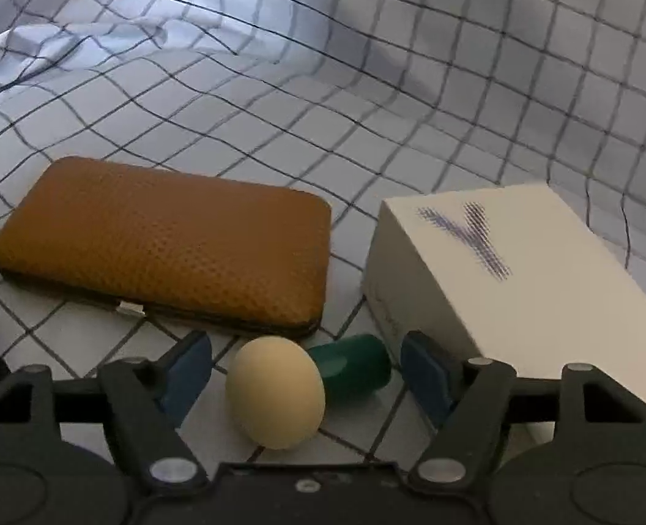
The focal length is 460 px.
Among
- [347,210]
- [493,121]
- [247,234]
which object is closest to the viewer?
[247,234]

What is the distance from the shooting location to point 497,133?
1.094ft

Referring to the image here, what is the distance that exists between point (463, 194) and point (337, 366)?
0.087 meters

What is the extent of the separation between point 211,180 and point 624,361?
0.622 ft

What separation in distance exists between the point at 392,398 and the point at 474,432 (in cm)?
10.5

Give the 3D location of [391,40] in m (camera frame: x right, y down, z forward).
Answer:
(0.055, -0.171, 0.324)

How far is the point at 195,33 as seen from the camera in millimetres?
347

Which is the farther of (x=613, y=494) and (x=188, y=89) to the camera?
(x=188, y=89)

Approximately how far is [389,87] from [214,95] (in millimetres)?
139

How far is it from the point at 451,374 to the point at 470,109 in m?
0.293

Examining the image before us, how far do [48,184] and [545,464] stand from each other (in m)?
0.225

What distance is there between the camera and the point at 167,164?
0.244m

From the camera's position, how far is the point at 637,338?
133 millimetres

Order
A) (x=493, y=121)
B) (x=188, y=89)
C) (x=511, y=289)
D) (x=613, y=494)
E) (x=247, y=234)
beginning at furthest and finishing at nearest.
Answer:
(x=493, y=121) → (x=188, y=89) → (x=247, y=234) → (x=511, y=289) → (x=613, y=494)

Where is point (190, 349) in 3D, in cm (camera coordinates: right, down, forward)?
(-3.4, 2.3, 11.5)

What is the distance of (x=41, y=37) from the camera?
27.1 cm

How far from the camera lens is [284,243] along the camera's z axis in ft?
0.623

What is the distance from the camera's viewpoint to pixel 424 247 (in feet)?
0.506

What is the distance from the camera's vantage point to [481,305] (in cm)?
13.8

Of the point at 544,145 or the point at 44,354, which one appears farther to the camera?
the point at 544,145

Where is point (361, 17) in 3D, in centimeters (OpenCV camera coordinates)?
(3.1, -18.8, 31.6)

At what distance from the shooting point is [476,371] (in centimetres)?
9.2

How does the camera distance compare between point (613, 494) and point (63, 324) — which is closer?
point (613, 494)
